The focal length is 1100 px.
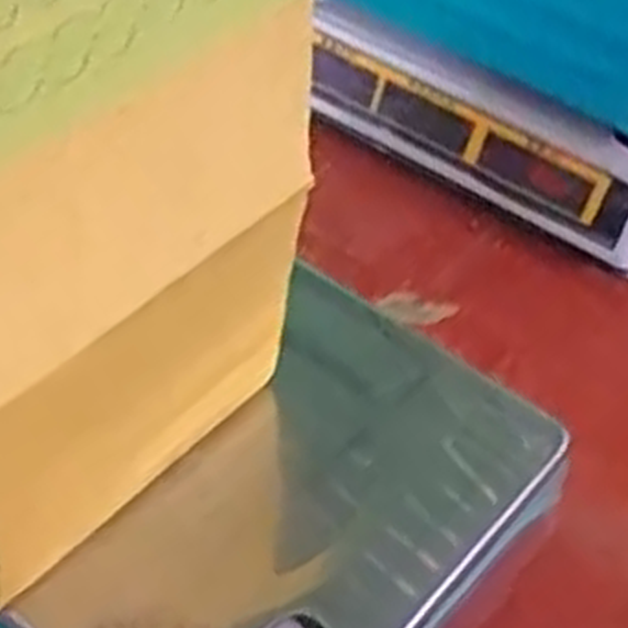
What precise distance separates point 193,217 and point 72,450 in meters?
0.10

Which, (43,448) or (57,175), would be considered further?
(43,448)

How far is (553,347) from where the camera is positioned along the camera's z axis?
2.176 feet

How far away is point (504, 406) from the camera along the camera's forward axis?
482 mm

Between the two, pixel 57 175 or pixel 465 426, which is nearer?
pixel 57 175

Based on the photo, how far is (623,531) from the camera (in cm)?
56.5

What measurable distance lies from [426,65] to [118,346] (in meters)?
0.41

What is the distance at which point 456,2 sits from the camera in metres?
0.78

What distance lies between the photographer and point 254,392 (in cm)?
49.3

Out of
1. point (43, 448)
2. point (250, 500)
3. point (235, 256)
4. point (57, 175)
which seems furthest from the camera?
point (250, 500)

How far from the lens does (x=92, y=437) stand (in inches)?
15.72

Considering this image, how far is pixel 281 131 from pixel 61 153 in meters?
0.09

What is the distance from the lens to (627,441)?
61.1cm

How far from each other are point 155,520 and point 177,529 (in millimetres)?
21

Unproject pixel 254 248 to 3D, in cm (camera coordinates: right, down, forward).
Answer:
(-2.3, -2.4, 42.2)

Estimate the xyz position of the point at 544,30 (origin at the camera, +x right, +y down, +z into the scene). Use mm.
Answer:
(154, -188, 765)

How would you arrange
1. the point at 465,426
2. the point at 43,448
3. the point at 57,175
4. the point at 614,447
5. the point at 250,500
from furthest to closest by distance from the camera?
the point at 614,447 > the point at 250,500 > the point at 465,426 > the point at 43,448 > the point at 57,175

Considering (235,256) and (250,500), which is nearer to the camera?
(235,256)

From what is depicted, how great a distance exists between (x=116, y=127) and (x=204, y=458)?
0.20m

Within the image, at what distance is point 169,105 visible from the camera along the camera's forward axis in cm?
33.2

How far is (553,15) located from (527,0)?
2.1 centimetres

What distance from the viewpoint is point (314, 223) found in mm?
709

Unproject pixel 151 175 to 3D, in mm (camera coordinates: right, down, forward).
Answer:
(-51, -43, 346)
